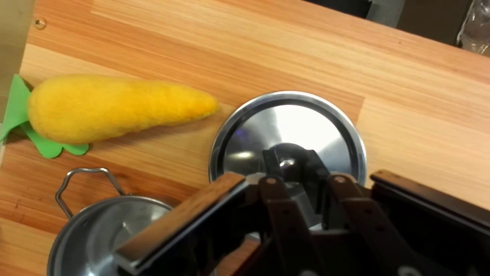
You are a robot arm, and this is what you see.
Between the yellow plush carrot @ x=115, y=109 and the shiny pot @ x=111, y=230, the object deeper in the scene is the shiny pot.
